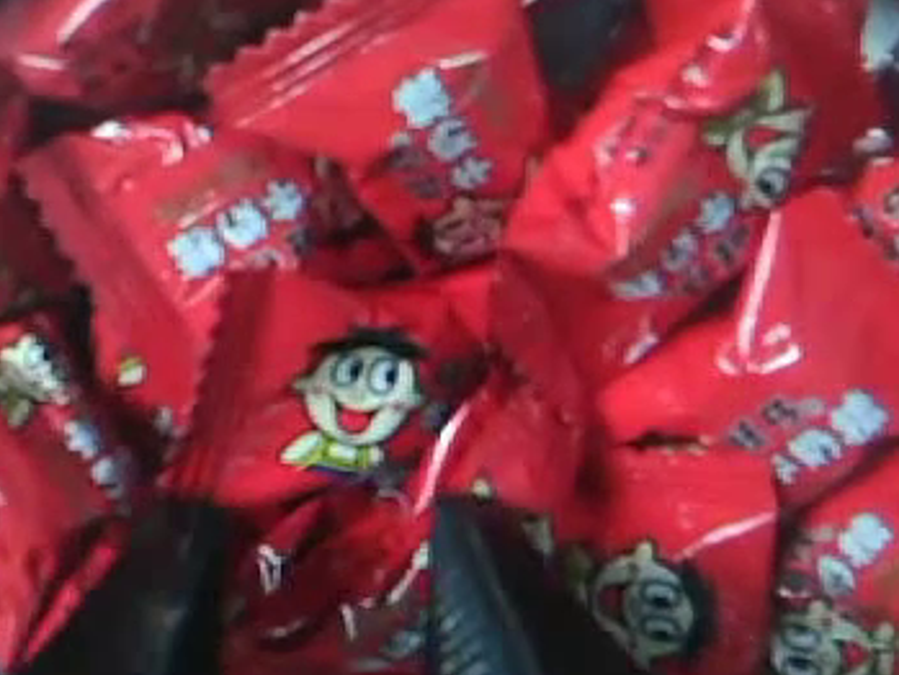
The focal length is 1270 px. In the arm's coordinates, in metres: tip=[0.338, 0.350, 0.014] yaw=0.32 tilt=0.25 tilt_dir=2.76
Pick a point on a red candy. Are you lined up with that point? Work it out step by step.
Red candy: pixel (112, 32)
Spot straight below the gripper: (340, 555)
Error right in the image ≈ -0.022 m
Error up in the image ≈ 0.051 m
Image right, in the arm's axes = (cos(yaw), sin(yaw)) = (cos(0.32), sin(0.32)) = (0.949, 0.315)
Image up, in the arm's axes = (-sin(yaw), cos(yaw)) = (-0.315, 0.949)
Move = error right * image right + error up * image up = -0.022 * (0.949, 0.315) + 0.051 * (-0.315, 0.949) = (-0.037, 0.041) m
New position = tip + move = (0.338, 0.350) + (-0.037, 0.041) = (0.301, 0.391) m
Length of the move = sqrt((-0.037)^2 + 0.041^2) = 0.055 m
Lined up (within 0.02 m)? 0.055 >= 0.02, so no
